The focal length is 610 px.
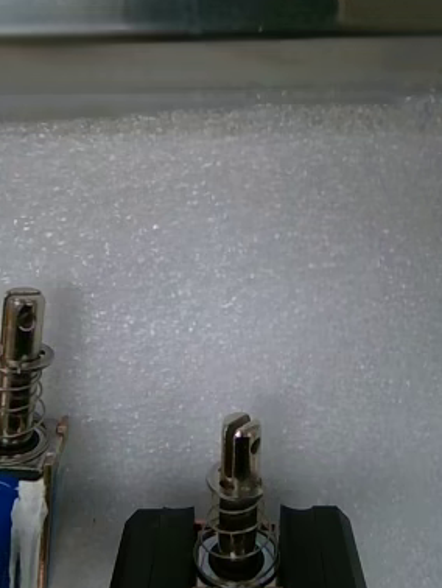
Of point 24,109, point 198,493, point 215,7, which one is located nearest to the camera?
point 215,7

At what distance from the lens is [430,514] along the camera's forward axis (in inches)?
4.38

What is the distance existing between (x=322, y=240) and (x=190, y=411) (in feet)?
0.118

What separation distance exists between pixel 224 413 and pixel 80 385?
0.96 inches

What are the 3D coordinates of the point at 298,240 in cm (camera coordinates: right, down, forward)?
(1.2, -0.8, 9.5)

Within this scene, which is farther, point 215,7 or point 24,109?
point 24,109

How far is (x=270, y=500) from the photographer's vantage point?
11.0cm

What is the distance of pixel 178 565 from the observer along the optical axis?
0.298 ft

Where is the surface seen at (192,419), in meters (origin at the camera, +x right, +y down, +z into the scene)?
(-0.005, 0.021, 0.105)

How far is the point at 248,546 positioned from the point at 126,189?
0.056 metres

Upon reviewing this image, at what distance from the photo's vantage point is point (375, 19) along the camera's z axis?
0.059m

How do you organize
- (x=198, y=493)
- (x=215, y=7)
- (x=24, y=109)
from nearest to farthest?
(x=215, y=7), (x=24, y=109), (x=198, y=493)

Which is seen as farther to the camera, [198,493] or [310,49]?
[198,493]

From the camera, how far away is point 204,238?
95 millimetres

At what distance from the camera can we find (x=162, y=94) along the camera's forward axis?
3.41 inches

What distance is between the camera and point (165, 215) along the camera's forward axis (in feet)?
0.307

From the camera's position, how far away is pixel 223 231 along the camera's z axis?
0.095 m

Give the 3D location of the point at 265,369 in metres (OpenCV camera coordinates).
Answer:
(0.007, 0.012, 0.102)

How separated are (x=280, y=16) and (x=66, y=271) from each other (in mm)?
54

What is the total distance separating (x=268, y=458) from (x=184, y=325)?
0.028 m

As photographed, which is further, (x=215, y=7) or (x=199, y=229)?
(x=199, y=229)

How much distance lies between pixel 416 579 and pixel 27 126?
0.104 m

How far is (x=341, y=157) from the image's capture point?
0.091 metres
